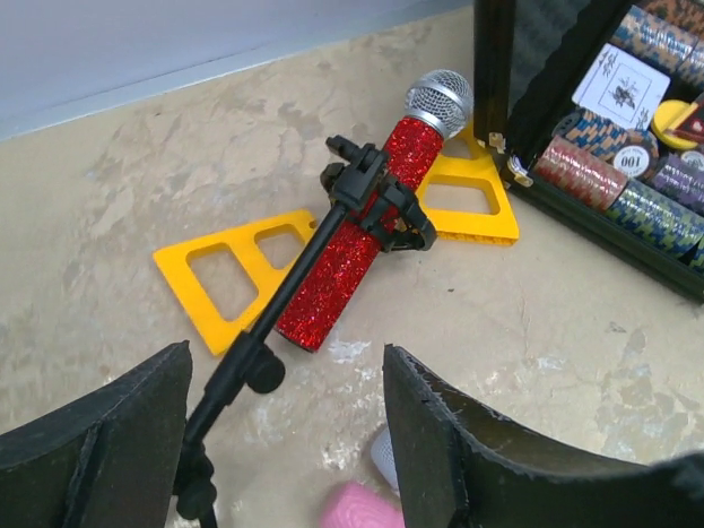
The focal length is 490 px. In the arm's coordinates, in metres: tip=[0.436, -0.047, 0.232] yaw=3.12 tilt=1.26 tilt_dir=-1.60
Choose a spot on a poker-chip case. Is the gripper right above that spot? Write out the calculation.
Poker-chip case: pixel (542, 39)
Spot straight below the gripper: (289, 433)
Offset right in the image ≈ 0.208 m
Offset up in the image ≈ 0.312 m
Image right, in the arm's axes = (cos(yaw), sin(yaw)) = (cos(3.12), sin(3.12)) = (-1.000, 0.022)
Image up, in the arm's axes = (-sin(yaw), cos(yaw)) = (-0.022, -1.000)
Move = offset right × image right + offset up × image up = 0.208 × (-1.000, 0.022) + 0.312 × (-0.022, -1.000) = (-0.215, -0.307) m
Target = tip + move = (0.436, -0.047) + (-0.215, -0.307) = (0.221, -0.354) m
Length of the move = √((-0.215)² + (-0.307)²) = 0.375 m
Lined up (within 0.02 m)? 0.375 ≥ 0.02, so no
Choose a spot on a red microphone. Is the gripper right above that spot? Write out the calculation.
Red microphone: pixel (440, 101)
Spot straight below the gripper: (289, 433)
Offset right in the image ≈ 0.103 m
Offset up in the image ≈ 0.216 m
Image right, in the arm's axes = (cos(yaw), sin(yaw)) = (cos(3.12), sin(3.12)) = (-1.000, 0.022)
Image up, in the arm's axes = (-sin(yaw), cos(yaw)) = (-0.022, -1.000)
Move = offset right × image right + offset up × image up = 0.103 × (-1.000, 0.022) + 0.216 × (-0.022, -1.000) = (-0.108, -0.214) m
Target = tip + move = (0.436, -0.047) + (-0.108, -0.214) = (0.328, -0.261) m
Length of the move = √((-0.108)² + (-0.214)²) = 0.240 m
Lined up (within 0.02 m)? 0.240 ≥ 0.02, so no
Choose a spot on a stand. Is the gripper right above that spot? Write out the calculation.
Stand: pixel (359, 180)
Spot straight below the gripper: (289, 433)
Offset right in the image ≈ 0.036 m
Offset up in the image ≈ 0.119 m
Image right, in the arm's axes = (cos(yaw), sin(yaw)) = (cos(3.12), sin(3.12)) = (-1.000, 0.022)
Image up, in the arm's axes = (-sin(yaw), cos(yaw)) = (-0.022, -1.000)
Move = offset right × image right + offset up × image up = 0.036 × (-1.000, 0.022) + 0.119 × (-0.022, -1.000) = (-0.039, -0.118) m
Target = tip + move = (0.436, -0.047) + (-0.039, -0.118) = (0.397, -0.165) m
Length of the move = √((-0.039)² + (-0.118)²) = 0.124 m
Lined up (within 0.02 m)? 0.124 ≥ 0.02, so no
